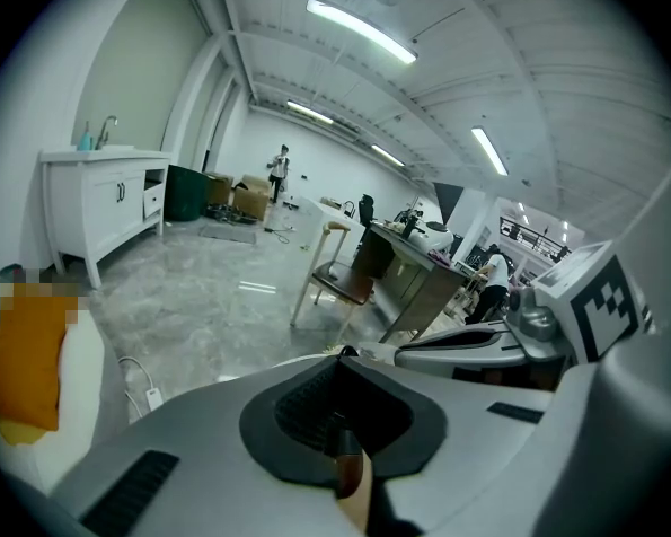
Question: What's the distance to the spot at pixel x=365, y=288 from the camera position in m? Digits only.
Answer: 1.02

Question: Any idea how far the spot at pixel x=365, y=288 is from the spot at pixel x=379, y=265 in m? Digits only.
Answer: 0.77

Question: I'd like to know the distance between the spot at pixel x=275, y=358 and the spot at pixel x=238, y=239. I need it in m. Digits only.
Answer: 1.50

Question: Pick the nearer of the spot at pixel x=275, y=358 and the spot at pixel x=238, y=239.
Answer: spot at pixel x=275, y=358

